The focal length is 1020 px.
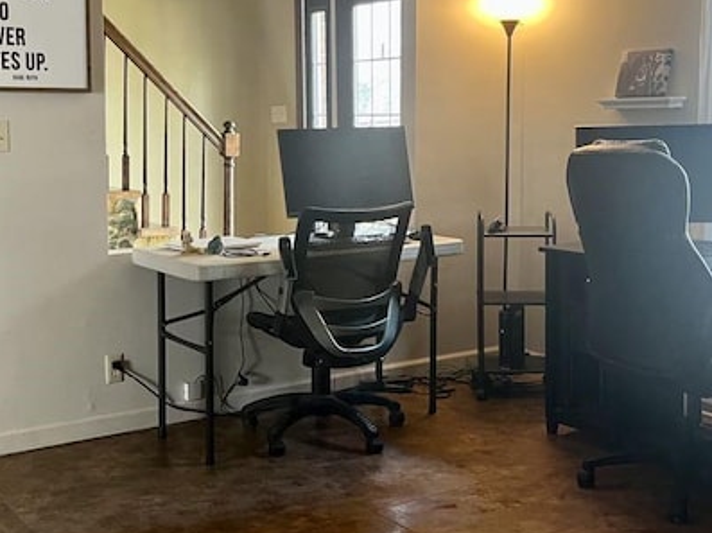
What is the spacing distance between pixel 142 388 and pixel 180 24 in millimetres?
2923

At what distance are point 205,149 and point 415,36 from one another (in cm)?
196

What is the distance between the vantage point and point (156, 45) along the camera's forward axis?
6.17 m

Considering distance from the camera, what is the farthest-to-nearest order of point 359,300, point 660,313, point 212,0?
point 212,0, point 359,300, point 660,313

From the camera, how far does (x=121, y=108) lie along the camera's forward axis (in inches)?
239

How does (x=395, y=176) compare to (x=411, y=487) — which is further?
(x=395, y=176)

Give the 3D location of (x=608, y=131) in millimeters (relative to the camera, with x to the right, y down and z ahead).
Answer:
(1000, -532, 4012)

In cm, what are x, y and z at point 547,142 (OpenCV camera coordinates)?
(92, -60, 489)

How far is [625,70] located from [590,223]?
1.43 meters

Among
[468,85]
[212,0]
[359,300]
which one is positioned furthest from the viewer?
[212,0]

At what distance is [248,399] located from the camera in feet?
14.4

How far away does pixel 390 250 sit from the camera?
149 inches

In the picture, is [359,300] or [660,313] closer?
[660,313]

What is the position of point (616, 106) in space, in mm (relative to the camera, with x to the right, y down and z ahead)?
(1155, -709, 4501)

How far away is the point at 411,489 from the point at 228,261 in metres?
1.02

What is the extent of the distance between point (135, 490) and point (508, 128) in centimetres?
259

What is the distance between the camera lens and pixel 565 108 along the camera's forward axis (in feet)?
15.7

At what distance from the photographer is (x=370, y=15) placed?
5.84 metres

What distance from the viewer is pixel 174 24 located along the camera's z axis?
245 inches

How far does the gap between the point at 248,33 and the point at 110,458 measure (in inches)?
136

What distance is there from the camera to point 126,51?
4.66 meters

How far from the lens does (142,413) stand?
4116 millimetres

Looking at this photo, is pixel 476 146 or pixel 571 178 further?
pixel 476 146
